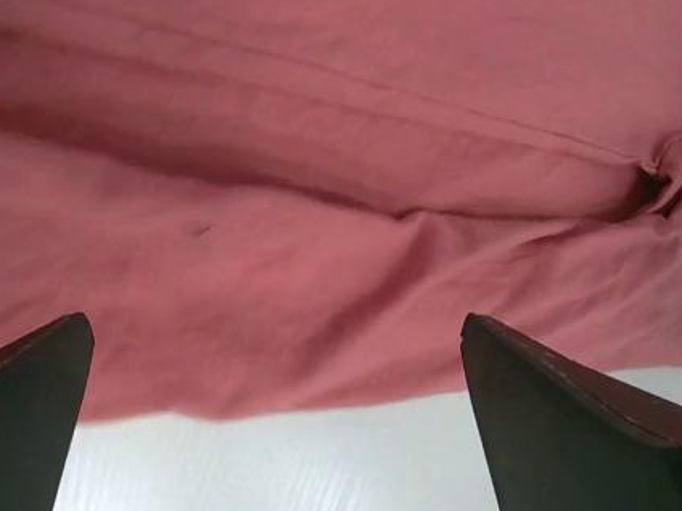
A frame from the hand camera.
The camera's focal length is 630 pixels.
The gripper's remaining advance to be level with the salmon t-shirt near <274, 116> is 10.5 centimeters.
